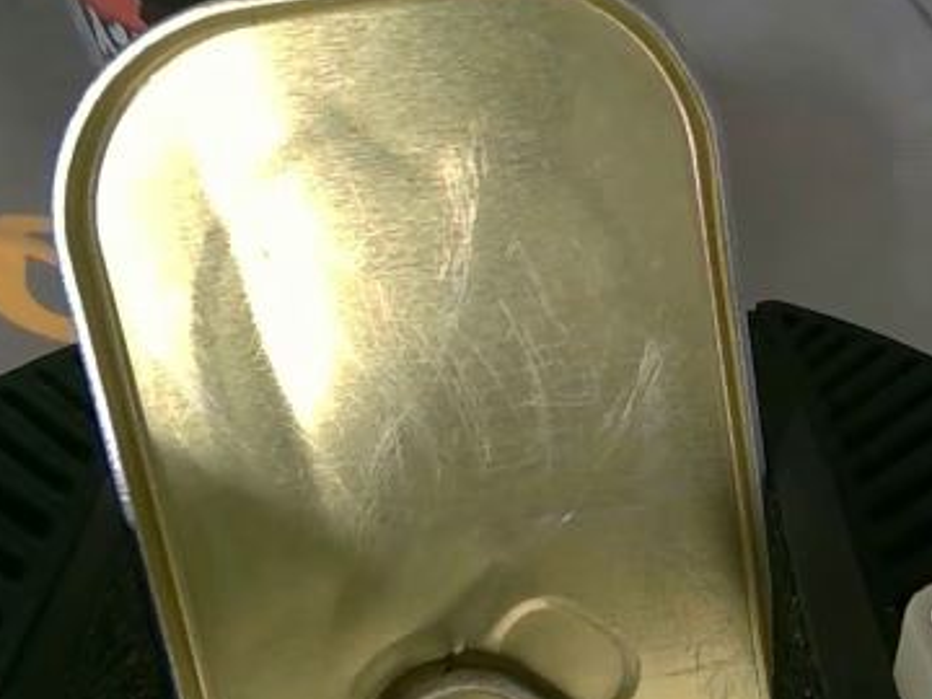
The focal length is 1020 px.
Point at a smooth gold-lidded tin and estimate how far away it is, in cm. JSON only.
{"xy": [392, 223], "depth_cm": 8.6}
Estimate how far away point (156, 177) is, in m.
0.08
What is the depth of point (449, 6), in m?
0.09
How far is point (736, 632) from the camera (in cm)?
9.2
